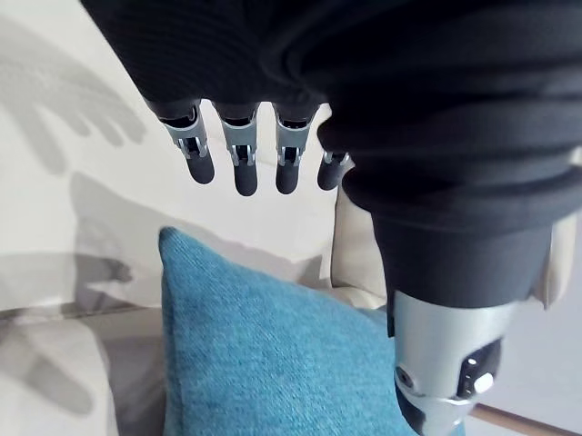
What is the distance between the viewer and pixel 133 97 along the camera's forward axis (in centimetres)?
26.4

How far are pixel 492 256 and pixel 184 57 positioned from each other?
3.47 inches

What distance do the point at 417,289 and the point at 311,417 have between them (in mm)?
127

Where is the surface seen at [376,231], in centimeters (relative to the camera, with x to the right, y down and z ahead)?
(2.2, 0.1, 7.7)

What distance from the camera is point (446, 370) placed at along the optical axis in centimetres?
8.0

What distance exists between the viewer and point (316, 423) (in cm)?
15.8

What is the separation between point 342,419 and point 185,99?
18.6cm

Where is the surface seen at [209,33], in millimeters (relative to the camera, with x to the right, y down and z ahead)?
(-20, -43, 62)

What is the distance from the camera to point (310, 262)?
531 millimetres

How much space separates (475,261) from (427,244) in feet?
0.033

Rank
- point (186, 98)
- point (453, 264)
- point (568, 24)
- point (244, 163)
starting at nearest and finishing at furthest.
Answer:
point (568, 24) → point (453, 264) → point (186, 98) → point (244, 163)

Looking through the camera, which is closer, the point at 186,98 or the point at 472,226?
the point at 472,226

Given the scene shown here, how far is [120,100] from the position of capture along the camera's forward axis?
0.839 ft

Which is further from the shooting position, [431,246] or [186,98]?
[186,98]

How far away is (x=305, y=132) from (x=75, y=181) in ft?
0.680

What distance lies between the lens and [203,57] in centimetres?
7.0

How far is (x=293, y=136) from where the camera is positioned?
0.147 m

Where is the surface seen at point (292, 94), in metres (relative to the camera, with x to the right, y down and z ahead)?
(-0.002, -0.040, 0.083)

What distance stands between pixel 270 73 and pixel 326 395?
175 mm

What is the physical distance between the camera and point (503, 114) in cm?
4.6

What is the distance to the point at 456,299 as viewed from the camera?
2.67 inches

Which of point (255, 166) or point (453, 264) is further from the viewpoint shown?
point (255, 166)

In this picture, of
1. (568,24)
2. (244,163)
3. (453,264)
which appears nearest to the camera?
(568,24)
